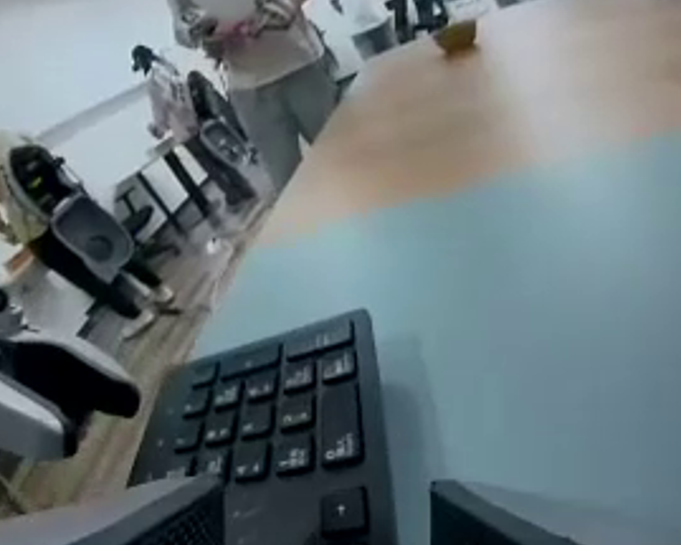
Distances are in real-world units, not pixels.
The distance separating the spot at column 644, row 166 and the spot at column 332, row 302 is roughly 239 millimetres.
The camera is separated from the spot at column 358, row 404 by 148 millimetres.
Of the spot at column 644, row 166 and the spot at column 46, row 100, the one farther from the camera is the spot at column 46, row 100.
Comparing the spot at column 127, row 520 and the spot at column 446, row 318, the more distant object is the spot at column 446, row 318.
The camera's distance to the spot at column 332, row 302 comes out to 255 millimetres.
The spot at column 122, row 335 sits 2189 millimetres from the camera.
